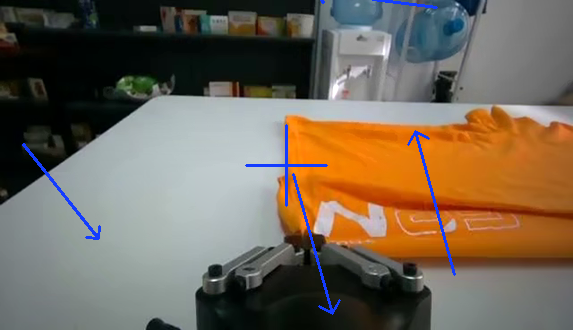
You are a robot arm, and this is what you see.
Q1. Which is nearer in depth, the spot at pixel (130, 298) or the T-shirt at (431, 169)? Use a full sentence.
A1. Depth-wise, of the spot at pixel (130, 298) and the T-shirt at (431, 169), the nearer is the spot at pixel (130, 298).

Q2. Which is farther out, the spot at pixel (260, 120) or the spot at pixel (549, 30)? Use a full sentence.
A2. For the spot at pixel (260, 120) versus the spot at pixel (549, 30), the deeper object is the spot at pixel (549, 30).

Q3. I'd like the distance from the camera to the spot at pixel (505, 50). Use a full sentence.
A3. The distance from the camera to the spot at pixel (505, 50) is 1807mm.

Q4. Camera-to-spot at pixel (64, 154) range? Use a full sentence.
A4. Measured from the camera, the spot at pixel (64, 154) is 1781mm away.

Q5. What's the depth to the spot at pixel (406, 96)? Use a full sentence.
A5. Measured from the camera, the spot at pixel (406, 96) is 1904mm away.

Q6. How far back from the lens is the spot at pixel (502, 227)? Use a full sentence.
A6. The image puts the spot at pixel (502, 227) at a depth of 258mm.

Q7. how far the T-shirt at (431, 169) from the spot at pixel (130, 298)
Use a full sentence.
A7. A string stretched from the T-shirt at (431, 169) to the spot at pixel (130, 298) would measure 349mm.

